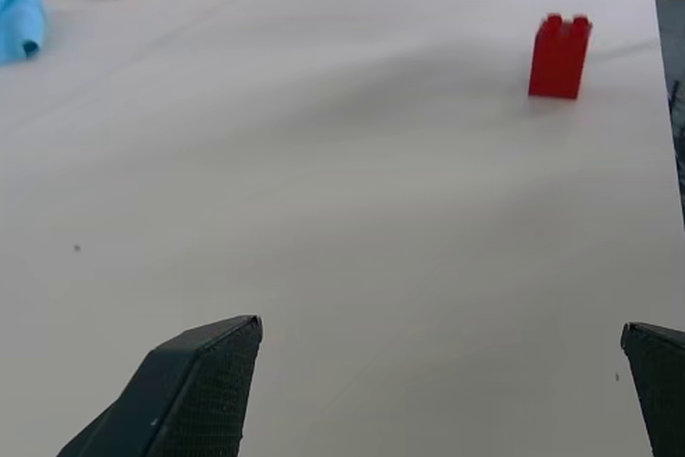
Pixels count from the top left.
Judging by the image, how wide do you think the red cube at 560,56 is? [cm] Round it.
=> 3 centimeters
